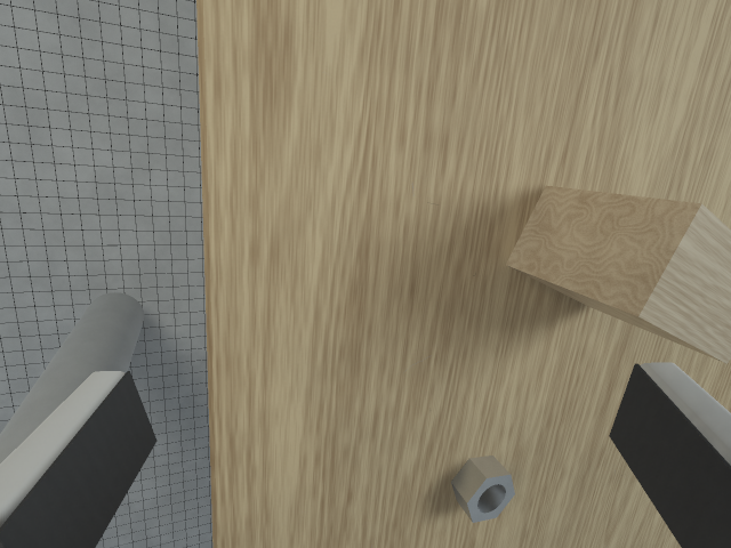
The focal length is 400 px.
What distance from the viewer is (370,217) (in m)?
0.17

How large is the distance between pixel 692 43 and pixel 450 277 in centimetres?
18.6

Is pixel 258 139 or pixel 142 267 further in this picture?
pixel 142 267

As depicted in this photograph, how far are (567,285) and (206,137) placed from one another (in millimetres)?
160

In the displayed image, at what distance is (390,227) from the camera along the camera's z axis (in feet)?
0.59

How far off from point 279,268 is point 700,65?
0.847 ft

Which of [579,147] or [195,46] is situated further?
[195,46]

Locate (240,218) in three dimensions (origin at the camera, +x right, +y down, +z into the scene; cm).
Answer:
(-4.9, -2.2, 15.4)

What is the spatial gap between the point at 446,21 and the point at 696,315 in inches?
6.21

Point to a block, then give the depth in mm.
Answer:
(635, 262), 155 mm

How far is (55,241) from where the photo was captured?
65.1 cm

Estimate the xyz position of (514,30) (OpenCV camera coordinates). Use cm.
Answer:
(6.6, -10.7, 17.4)

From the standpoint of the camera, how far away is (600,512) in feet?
1.07

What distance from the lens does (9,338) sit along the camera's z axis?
0.67 metres

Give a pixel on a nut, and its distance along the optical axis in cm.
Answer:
(476, 482), 23.3 cm

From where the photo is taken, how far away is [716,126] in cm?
24.2

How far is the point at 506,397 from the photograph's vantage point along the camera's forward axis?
24.2 cm

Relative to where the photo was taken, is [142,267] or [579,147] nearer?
[579,147]

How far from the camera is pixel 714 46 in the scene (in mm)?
222
